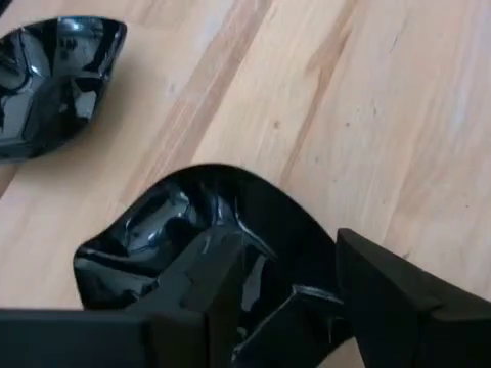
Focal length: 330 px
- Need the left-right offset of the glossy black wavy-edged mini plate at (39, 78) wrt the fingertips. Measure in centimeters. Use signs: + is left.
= 12.0
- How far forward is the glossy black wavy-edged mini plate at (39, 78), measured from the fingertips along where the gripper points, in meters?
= 0.079
